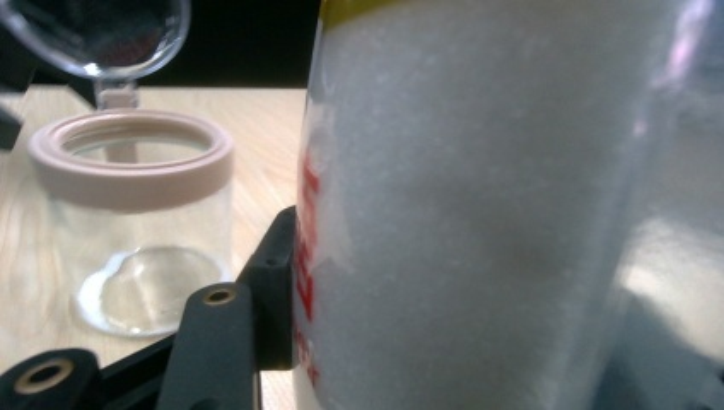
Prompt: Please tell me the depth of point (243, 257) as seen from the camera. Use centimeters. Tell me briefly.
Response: In camera coordinates, point (243, 257) has a depth of 24.5 cm.

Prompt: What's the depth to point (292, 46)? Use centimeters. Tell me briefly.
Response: Point (292, 46) sits 64.8 cm from the camera.

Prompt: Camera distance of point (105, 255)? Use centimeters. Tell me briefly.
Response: The camera is separated from point (105, 255) by 15.4 cm.

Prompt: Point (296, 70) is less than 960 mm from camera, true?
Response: Yes

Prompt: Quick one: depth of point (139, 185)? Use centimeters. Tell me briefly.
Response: Point (139, 185) is at a depth of 14.0 cm.

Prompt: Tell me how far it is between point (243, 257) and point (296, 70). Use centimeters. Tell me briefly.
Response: The distance of point (243, 257) from point (296, 70) is about 51.0 cm.

